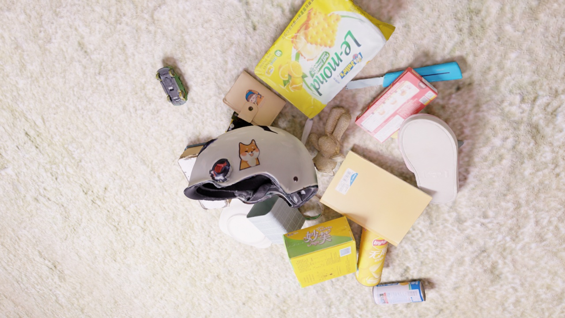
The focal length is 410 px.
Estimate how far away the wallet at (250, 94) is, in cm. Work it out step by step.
Opposite edges: (232, 85), (275, 118)
Actual size across the line of sight ≈ 11.6 cm
Size in the image = √((275 - 232)² + (118 - 85)²) = 54 px
Depth = focal length × actual size / size in the image = 410 × 11.6 / 54 = 88.1 cm
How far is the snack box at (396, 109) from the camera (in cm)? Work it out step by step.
Opposite edges: (367, 133), (424, 79)
Actual size across the line of sight ≈ 15.5 cm
Size in the image = √((424 - 367)² + (133 - 79)²) = 79 px
Depth = focal length × actual size / size in the image = 410 × 15.5 / 79 = 80.4 cm
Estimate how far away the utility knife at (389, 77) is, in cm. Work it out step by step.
Opposite edges: (346, 85), (461, 70)
Actual size across the line of sight ≈ 22.4 cm
Size in the image = √((461 - 346)² + (85 - 70)²) = 116 px
Depth = focal length × actual size / size in the image = 410 × 22.4 / 116 = 79.2 cm
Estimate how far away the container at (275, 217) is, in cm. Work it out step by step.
Opposite edges: (259, 201), (290, 232)
Actual size across the line of sight ≈ 10.8 cm
Size in the image = √((290 - 259)² + (232 - 201)²) = 44 px
Depth = focal length × actual size / size in the image = 410 × 10.8 / 44 = 100.6 cm
